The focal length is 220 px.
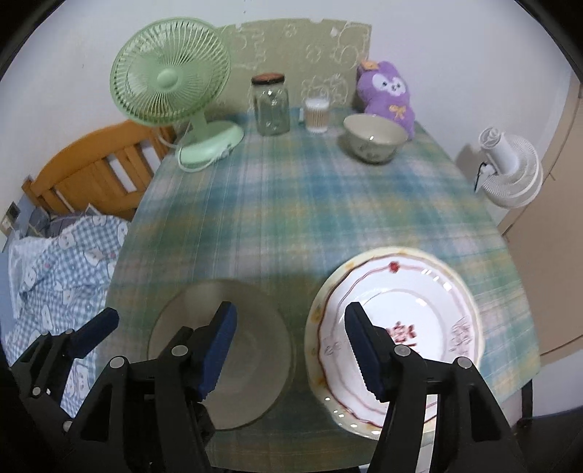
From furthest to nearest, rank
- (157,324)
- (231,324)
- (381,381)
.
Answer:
(157,324) → (231,324) → (381,381)

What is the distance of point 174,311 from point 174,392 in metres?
0.14

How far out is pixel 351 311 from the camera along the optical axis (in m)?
0.11

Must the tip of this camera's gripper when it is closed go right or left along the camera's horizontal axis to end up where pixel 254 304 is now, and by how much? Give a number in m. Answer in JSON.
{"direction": "left", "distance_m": 0.029}

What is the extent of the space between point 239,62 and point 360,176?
1.355ft

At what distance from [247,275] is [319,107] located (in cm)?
37.8

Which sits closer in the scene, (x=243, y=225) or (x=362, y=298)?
(x=362, y=298)

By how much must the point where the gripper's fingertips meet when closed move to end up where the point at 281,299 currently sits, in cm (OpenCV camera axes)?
(-1.1, 2.3, 13.1)

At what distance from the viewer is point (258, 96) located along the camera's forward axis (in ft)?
1.26

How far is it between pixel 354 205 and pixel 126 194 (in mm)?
821

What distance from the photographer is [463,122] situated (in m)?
0.51

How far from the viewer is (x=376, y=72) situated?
38.0 centimetres

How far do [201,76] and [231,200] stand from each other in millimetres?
225

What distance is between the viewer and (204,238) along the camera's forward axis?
31.5 centimetres

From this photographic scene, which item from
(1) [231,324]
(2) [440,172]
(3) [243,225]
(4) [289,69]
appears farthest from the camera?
(4) [289,69]

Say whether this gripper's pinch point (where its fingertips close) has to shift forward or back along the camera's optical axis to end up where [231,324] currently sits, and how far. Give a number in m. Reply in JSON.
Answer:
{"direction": "back", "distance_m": 0.024}

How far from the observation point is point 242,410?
0.412 feet

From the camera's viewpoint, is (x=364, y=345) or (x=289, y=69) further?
(x=289, y=69)

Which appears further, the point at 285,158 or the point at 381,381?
the point at 285,158

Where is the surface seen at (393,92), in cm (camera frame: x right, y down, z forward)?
(23.8, -36.0, 38.2)

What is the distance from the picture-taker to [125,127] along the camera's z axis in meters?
0.45

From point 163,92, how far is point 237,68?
26.5cm

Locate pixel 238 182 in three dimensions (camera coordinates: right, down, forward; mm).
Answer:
(-91, -119, 379)

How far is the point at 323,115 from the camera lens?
424mm

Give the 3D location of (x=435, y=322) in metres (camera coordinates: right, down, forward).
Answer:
(0.161, 0.080, 0.200)

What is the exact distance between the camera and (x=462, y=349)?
0.542 feet

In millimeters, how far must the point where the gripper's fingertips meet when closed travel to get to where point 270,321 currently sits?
40
